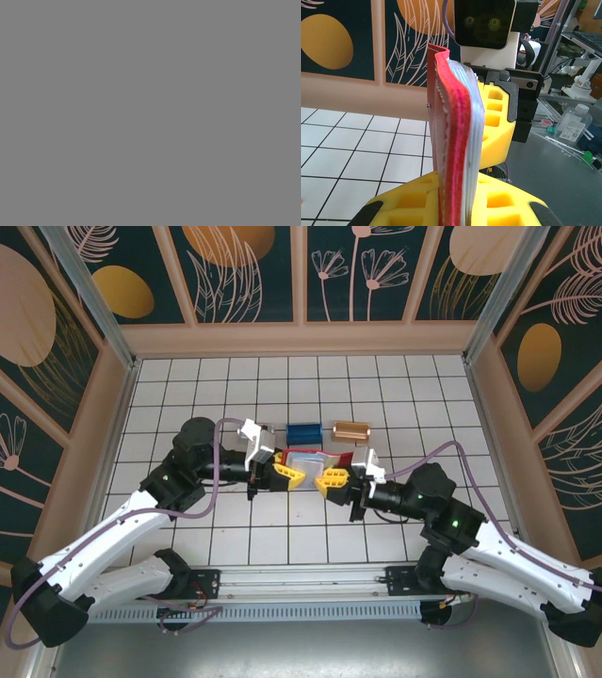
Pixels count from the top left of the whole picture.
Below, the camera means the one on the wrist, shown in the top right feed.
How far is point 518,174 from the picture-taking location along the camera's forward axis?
568 mm

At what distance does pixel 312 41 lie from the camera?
0.63 m

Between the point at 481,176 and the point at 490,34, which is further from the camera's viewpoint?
the point at 490,34

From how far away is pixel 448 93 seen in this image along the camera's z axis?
54 millimetres

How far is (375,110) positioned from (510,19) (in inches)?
28.78

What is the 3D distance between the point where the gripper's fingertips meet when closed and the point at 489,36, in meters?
0.11

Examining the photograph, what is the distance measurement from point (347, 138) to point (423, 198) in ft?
1.96

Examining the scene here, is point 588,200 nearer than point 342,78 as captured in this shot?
Yes

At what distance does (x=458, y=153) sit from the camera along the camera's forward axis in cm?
5.4

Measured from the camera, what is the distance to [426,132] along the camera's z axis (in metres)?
0.67

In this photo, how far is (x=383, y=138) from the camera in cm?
60.7

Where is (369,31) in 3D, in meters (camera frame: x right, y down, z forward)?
(-0.272, -0.276, 0.619)

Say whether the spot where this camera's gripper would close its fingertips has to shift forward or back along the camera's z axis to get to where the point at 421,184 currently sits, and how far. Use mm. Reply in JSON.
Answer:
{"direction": "back", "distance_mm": 17}

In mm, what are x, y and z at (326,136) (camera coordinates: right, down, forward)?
(-383, 69, 570)

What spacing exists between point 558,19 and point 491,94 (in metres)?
0.63

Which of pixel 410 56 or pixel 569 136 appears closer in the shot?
pixel 410 56

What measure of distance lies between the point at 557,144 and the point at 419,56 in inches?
24.81

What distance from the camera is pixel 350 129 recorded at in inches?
24.22

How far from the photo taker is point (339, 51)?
2.121ft

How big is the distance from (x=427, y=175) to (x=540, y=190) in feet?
1.82

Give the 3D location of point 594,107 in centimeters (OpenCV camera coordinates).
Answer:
(113.0, -5.1, 144.8)

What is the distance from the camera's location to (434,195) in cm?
6.8

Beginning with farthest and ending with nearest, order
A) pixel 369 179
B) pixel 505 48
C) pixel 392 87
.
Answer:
pixel 392 87, pixel 369 179, pixel 505 48

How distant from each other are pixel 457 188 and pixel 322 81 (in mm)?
819

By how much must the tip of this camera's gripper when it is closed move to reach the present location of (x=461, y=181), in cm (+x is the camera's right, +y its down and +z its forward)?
(0.2, -1.4, -3.8)

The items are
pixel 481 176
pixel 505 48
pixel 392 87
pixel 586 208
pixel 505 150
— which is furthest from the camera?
pixel 392 87

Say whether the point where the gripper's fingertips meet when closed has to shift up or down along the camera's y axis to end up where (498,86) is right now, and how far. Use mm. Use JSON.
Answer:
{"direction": "up", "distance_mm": 56}
